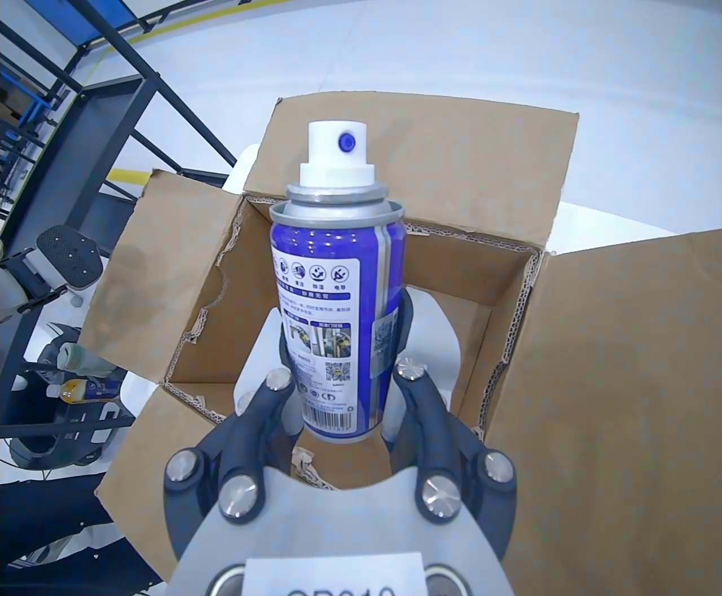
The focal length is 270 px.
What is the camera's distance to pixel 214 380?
0.331 m

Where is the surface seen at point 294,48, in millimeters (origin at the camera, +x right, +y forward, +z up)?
(-360, 1607, 1540)

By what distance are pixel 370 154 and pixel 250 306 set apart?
8.86 inches

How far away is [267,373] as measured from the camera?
0.296ft

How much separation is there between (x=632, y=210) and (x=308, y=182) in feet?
4.177

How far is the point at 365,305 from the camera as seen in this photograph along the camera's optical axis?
8.5 centimetres

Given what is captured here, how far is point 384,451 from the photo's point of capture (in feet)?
1.108

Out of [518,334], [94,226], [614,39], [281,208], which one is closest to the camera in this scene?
[281,208]

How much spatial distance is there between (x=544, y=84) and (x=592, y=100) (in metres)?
0.199

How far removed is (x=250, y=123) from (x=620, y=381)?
1866 mm

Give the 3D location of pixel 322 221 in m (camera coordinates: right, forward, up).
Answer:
(-0.008, 0.073, 0.020)

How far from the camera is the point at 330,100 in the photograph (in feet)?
0.940

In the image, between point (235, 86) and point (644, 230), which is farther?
point (235, 86)

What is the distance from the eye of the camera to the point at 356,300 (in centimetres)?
8.3

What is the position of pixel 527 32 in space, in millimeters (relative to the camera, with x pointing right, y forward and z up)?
(818, 1156, 1245)

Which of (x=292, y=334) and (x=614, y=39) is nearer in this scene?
(x=292, y=334)

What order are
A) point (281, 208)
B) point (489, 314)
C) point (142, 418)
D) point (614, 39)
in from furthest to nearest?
point (614, 39)
point (489, 314)
point (142, 418)
point (281, 208)

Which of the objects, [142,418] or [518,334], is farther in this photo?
[142,418]

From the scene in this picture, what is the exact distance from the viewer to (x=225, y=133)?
1.558m

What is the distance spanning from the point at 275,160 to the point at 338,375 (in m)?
0.283

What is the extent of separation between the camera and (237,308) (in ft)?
1.083

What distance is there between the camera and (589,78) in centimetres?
101.5

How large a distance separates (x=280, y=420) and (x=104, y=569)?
834 millimetres
